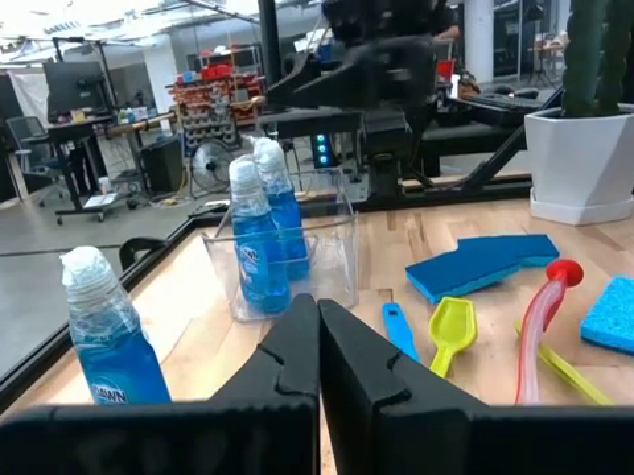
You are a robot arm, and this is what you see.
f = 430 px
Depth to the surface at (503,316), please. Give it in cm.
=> 41.1 cm.
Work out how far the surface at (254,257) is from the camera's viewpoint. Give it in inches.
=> 16.6 in.
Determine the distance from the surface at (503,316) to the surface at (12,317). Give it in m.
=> 2.719 m.
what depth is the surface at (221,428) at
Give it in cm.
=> 3.6 cm.
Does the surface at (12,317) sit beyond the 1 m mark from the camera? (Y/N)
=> Y.
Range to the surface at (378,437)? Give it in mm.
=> 62 mm.
